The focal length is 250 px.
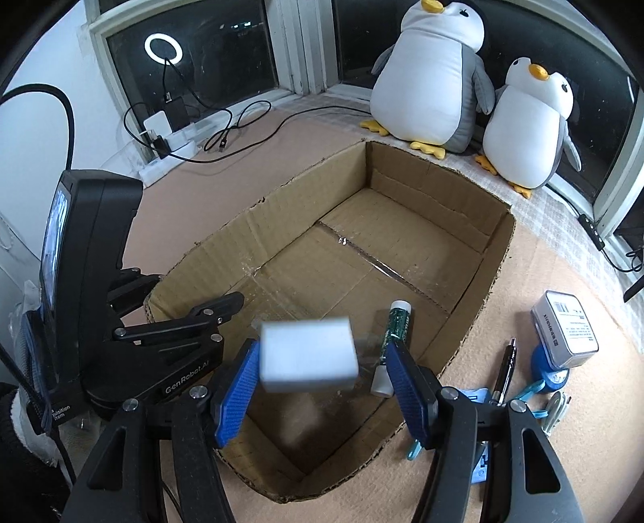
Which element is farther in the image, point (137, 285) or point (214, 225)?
point (214, 225)

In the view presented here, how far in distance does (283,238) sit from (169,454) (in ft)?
0.728

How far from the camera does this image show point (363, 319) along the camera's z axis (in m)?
0.186

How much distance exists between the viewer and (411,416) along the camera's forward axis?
0.075 m

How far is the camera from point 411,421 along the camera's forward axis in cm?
7.5

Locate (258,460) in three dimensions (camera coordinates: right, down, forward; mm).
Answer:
(-38, 104, 111)

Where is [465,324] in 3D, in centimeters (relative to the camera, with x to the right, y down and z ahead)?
(8.1, 2.6, 12.5)

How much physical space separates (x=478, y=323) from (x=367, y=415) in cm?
11.9

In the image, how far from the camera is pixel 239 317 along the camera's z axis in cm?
19.5

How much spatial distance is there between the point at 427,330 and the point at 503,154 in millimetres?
284

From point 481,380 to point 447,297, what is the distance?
2.95 inches

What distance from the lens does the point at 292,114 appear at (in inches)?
16.85

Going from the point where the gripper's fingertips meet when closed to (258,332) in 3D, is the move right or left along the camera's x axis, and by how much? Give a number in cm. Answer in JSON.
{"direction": "left", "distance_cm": 5.2}

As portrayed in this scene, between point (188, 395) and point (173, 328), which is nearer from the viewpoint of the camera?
point (188, 395)

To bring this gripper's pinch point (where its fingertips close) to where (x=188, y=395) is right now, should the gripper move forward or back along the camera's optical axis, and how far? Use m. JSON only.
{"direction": "back", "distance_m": 0.061}

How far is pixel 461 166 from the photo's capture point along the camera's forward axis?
30.0cm

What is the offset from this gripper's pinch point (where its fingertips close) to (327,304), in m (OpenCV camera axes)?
(0.002, -0.017, 0.067)

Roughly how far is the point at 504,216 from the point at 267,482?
0.251m

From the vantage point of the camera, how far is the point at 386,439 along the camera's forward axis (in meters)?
0.093

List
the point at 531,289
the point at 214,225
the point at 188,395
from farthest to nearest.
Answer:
the point at 214,225 > the point at 531,289 > the point at 188,395

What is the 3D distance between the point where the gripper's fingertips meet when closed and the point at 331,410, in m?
0.057

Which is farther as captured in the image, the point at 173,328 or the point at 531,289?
the point at 531,289

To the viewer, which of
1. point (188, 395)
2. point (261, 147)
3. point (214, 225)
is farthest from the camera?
point (261, 147)

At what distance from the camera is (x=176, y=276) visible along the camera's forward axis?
0.521ft

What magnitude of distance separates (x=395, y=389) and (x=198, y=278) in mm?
158

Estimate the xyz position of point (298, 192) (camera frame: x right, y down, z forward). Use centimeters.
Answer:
(-2.2, -7.5, 20.5)

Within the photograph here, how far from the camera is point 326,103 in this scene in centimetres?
45.3
